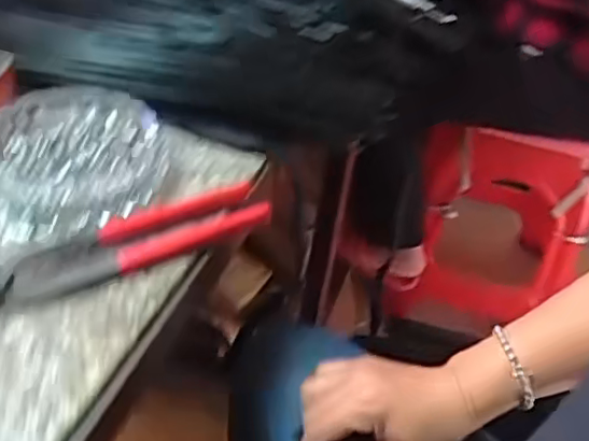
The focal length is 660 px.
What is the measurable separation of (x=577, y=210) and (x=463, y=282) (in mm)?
269

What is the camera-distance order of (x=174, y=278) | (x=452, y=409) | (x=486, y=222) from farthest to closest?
(x=486, y=222), (x=452, y=409), (x=174, y=278)

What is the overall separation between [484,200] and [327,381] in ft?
4.115

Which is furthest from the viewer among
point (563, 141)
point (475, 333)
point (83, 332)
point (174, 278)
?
point (475, 333)

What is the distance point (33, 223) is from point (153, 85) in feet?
0.480

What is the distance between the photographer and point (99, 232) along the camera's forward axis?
0.399 meters

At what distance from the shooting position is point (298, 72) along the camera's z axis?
531 millimetres

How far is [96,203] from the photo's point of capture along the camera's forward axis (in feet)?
1.370

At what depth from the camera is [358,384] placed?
446mm

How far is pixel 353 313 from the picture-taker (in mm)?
1360

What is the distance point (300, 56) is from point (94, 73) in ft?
0.540

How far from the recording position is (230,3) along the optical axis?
56.2 cm

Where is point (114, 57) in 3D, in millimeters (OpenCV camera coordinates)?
(-136, -123, 495)

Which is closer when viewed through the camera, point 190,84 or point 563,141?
point 190,84

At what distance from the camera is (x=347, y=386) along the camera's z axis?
0.451 metres

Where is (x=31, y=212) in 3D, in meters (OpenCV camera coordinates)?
(-0.159, -0.005, 0.395)

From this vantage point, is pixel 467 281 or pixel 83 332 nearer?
pixel 83 332

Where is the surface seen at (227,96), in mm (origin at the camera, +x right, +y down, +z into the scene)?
(-51, -95, 505)

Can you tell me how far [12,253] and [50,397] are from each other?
0.114 metres

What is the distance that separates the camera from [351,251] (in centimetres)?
123.9

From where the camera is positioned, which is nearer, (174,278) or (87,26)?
(174,278)

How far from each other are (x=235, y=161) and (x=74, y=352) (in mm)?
203

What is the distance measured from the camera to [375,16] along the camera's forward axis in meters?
0.598
